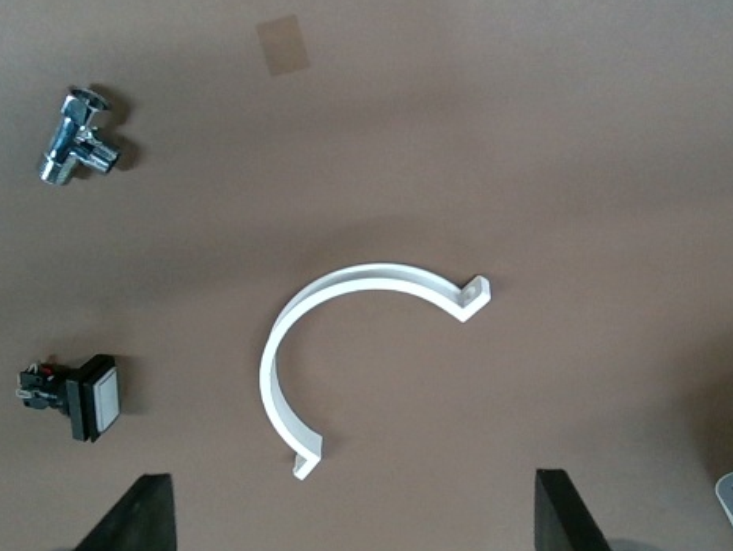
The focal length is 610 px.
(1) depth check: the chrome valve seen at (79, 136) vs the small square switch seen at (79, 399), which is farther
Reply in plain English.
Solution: The small square switch.
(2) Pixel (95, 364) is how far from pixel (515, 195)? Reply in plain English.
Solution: About 11.9 inches, straight-line.
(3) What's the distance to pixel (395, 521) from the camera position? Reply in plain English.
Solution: About 19.5 inches from the camera.
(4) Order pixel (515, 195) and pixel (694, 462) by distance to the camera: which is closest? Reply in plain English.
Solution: Pixel (515, 195).
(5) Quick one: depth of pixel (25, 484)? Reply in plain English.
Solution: Estimated at 18.8 inches.
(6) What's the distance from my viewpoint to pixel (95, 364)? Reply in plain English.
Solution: 16.7 inches from the camera.
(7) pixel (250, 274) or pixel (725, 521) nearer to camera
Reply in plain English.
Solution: Pixel (250, 274).
